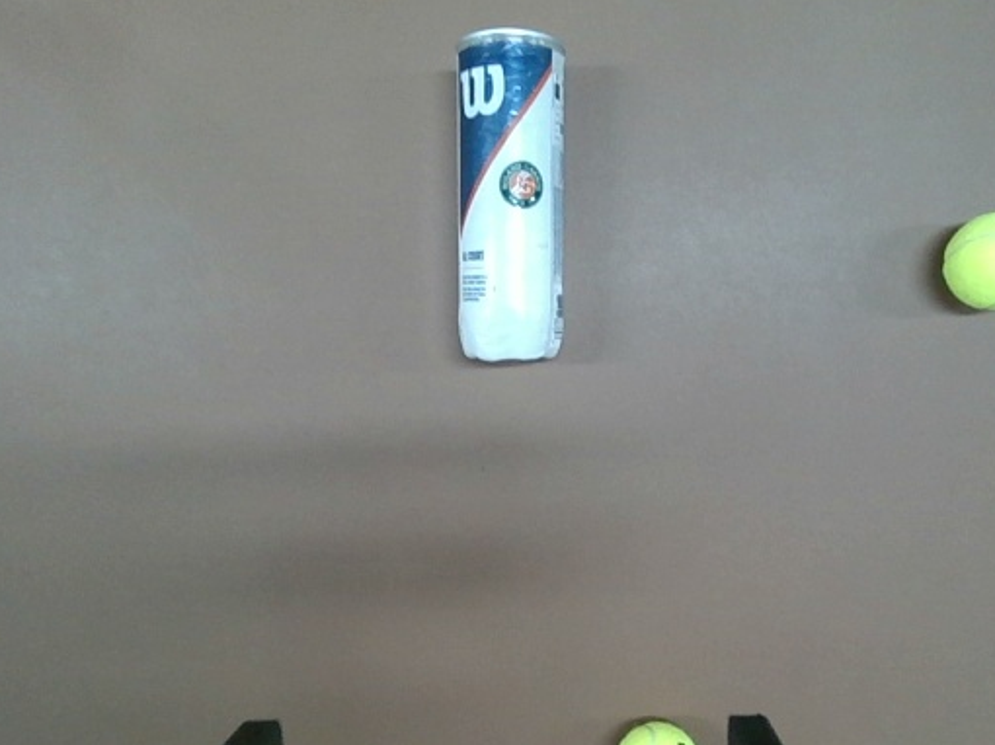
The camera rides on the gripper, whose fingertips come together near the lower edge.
How far are you from the can located at [510, 69]? Measure from the fingertips. Reply in plain English.

About 44.2 cm straight-line.

